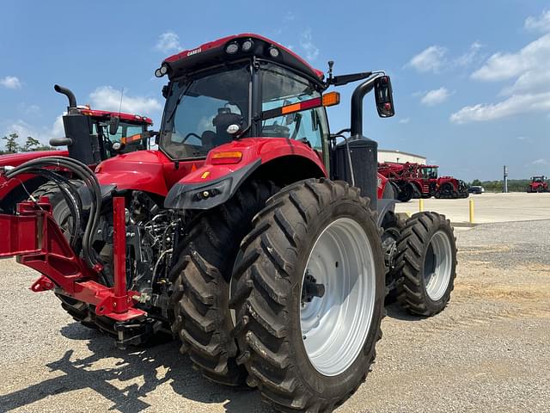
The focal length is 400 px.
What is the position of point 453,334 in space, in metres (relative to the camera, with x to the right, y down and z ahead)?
(1.68, 1.20, 3.82)

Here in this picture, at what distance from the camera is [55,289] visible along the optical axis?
2826 mm

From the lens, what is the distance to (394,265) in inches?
168

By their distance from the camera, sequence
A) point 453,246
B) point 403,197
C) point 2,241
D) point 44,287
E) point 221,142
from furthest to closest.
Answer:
point 403,197 > point 453,246 > point 221,142 > point 44,287 > point 2,241

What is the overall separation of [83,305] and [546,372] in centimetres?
360

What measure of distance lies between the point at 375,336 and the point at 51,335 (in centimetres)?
309

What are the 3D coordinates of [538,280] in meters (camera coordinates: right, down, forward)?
(3.77, 1.05, 5.80)

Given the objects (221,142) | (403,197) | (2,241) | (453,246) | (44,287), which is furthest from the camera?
(403,197)

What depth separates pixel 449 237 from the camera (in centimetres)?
475

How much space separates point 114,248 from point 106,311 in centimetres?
38

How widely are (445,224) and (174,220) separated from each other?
10.5 feet

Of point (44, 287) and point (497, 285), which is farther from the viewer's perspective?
point (497, 285)

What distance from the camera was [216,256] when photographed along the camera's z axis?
2434 mm

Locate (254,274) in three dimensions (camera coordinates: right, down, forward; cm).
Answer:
(-11, 36, 215)

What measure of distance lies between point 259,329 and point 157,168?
5.77ft

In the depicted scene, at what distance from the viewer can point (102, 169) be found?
3.43m

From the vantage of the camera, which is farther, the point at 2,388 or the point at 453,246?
the point at 453,246

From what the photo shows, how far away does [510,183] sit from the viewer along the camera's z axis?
57.9 meters

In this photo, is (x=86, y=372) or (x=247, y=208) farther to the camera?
(x=86, y=372)

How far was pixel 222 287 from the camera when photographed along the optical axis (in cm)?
243

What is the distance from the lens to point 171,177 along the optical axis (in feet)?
11.0

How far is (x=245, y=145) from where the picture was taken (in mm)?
2615

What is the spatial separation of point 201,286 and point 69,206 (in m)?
1.21
